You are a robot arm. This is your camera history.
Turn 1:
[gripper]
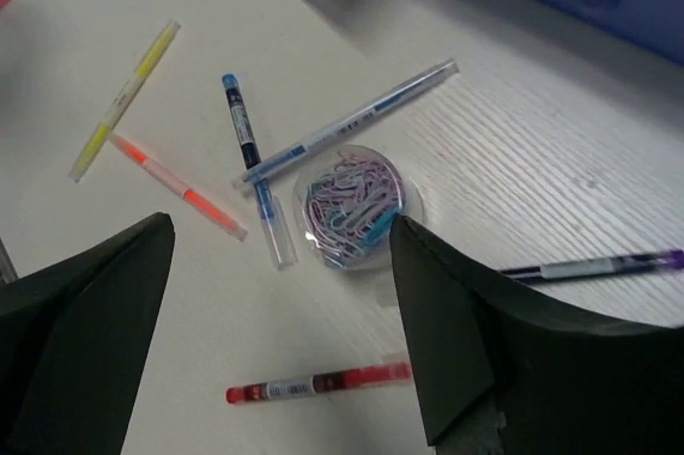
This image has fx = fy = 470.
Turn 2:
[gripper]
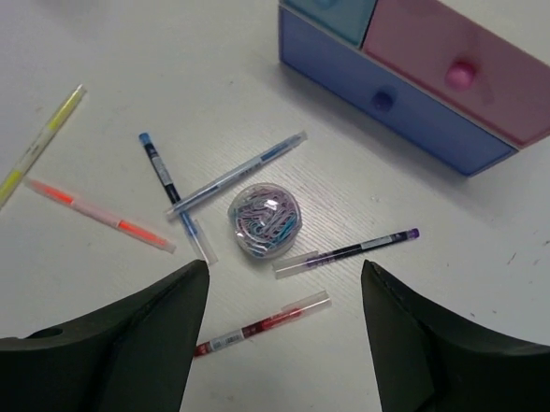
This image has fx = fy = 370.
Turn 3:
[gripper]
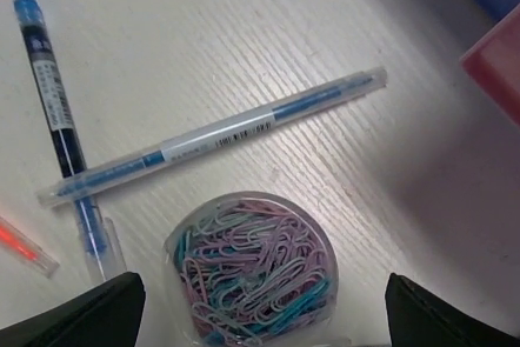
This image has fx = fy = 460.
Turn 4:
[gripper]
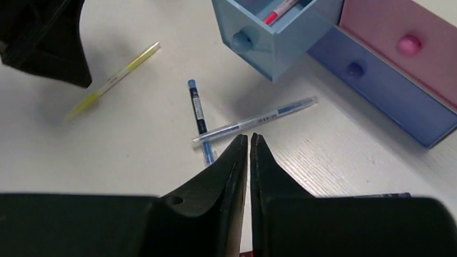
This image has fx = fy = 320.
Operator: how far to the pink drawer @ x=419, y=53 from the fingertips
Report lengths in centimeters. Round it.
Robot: 20 cm
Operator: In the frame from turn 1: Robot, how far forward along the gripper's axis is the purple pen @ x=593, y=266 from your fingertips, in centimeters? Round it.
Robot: 2 cm
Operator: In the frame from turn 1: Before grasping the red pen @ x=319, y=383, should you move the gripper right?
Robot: Yes
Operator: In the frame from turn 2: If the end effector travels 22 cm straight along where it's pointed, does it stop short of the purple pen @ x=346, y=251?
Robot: No
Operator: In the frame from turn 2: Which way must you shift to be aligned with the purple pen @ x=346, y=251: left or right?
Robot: Right
